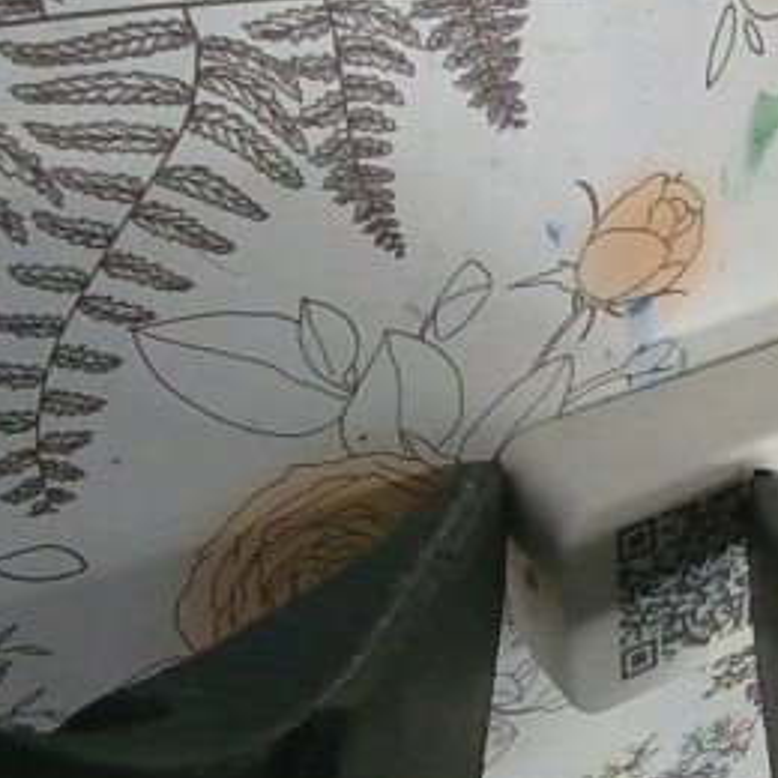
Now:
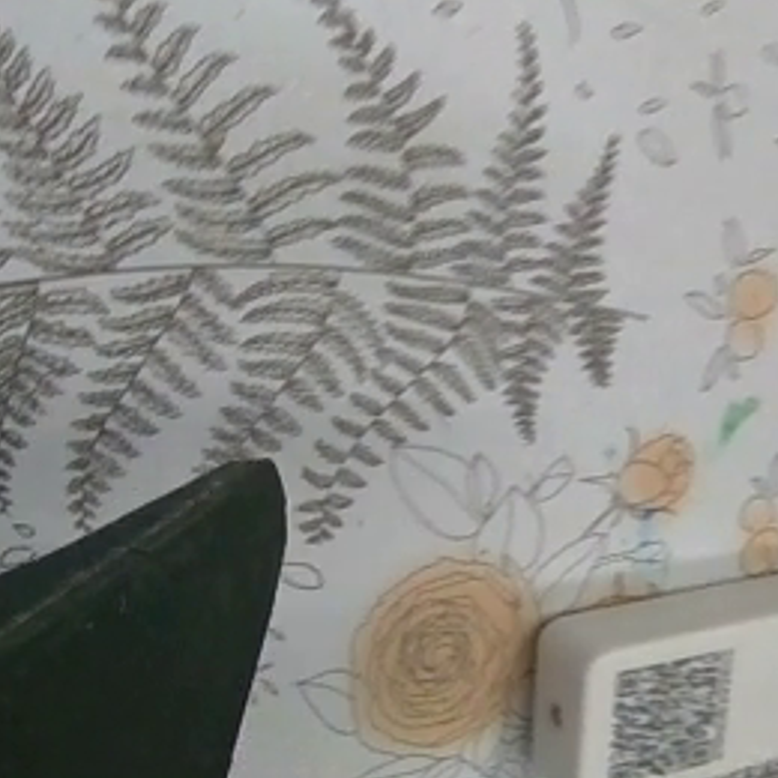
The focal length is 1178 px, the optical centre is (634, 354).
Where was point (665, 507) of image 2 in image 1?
[668, 287]
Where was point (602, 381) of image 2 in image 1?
[512, 118]
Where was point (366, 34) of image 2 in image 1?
out of view
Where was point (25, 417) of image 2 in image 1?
out of view
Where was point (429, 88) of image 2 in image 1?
out of view
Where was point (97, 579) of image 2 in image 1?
on the gripper
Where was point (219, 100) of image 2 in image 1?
out of view
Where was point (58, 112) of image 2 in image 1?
out of view
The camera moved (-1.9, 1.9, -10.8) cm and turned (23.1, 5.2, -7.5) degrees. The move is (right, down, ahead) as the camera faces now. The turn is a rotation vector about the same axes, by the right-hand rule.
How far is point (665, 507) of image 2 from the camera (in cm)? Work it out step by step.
Same point in image 1: (668, 287)
Lens distortion: small
Corrected for the turn = (668, 287) rotated by (-23.1, -5.2, 7.5) degrees = (535, 776)
Parallax in y = 776 - 507 = 269 px
Pixels from centre = 776 - 354 = 422 px
Depth = (focal length * move down - pixels from centre * move ahead) / parallax = (1178 * 1.9 - 422 * (-10.8)) / 269 = (2238.2 - (-4557.6)) / 269 = 6795.8 / 269 = 25.3 cm
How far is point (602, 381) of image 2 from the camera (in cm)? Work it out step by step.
Same point in image 1: (512, 118)
Lens distortion: small
Corrected for the turn = (512, 118) rotated by (-23.1, -5.2, 7.5) degrees = (402, 577)
Parallax in x = 402 - 602 = -200 px
Pixels from centre = 402 - 634 = -232 px
Depth = (focal length * move right - pixels from centre * move ahead) / parallax = (1178 * (-1.9) - (-232) * (-10.8)) / (-200) = (-2238.2 - 2505.6) / (-200) = -4743.8 / (-200) = 23.7 cm
